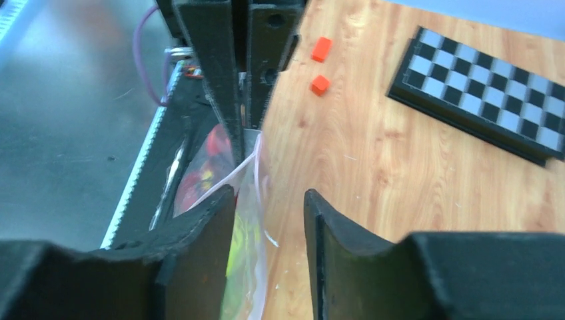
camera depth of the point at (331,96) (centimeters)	55
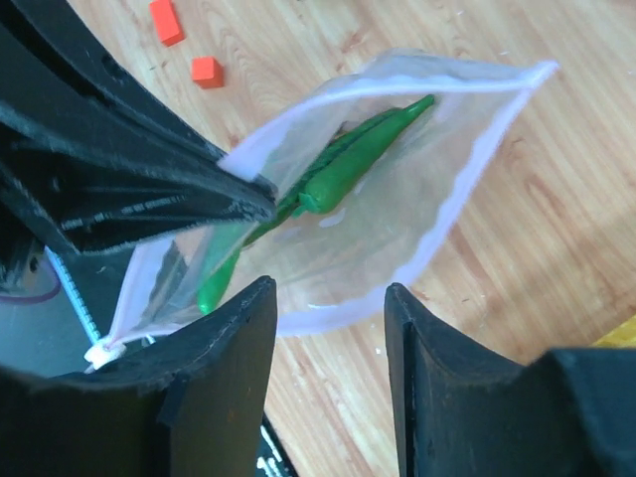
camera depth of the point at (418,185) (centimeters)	44
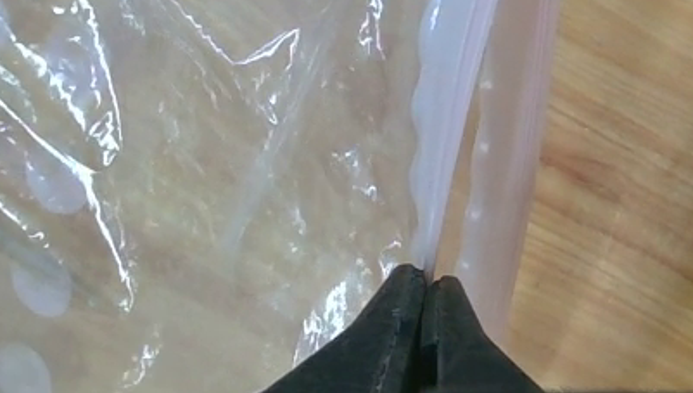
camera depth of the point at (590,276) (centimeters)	24
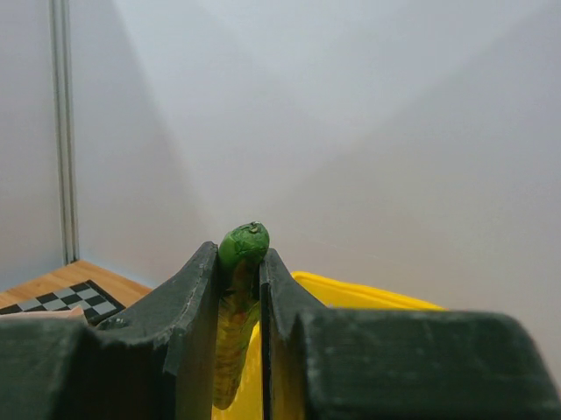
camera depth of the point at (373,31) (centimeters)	62
